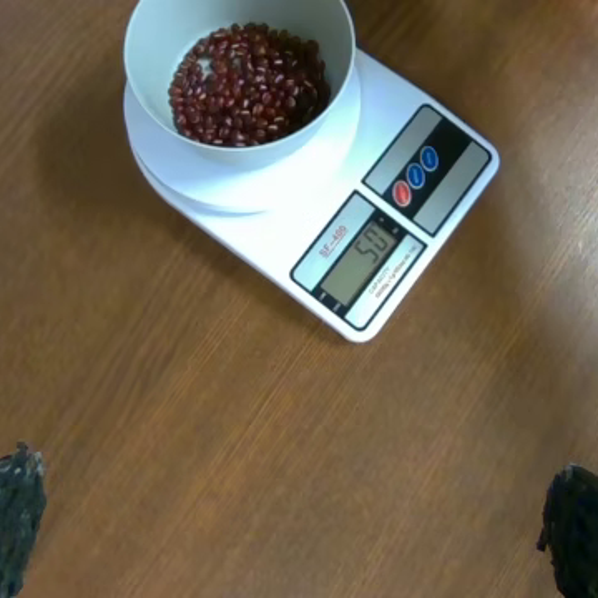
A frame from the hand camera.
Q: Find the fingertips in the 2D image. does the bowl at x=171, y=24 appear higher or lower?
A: Higher.
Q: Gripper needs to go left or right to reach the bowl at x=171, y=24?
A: Left.
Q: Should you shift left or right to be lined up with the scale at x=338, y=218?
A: Right.
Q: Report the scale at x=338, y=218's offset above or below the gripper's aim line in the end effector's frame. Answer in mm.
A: Down 27mm.
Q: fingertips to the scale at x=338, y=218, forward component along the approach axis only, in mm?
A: About 243mm.
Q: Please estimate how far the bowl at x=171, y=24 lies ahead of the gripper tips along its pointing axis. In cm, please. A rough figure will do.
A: About 27cm.
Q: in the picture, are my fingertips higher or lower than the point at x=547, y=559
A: Higher.
